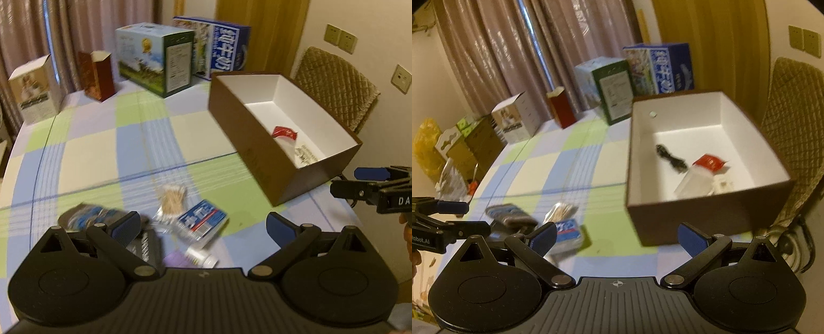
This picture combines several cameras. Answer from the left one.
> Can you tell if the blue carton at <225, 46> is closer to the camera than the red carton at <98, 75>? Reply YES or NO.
NO
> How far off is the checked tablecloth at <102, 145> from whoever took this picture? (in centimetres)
roughly 43.1 centimetres
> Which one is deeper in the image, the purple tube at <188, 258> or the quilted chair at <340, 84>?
the quilted chair
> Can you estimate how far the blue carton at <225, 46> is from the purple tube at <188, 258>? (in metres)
roughly 0.598 metres
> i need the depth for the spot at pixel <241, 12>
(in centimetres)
roughly 59.7 centimetres
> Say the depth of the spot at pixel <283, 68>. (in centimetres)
roughly 91.1 centimetres
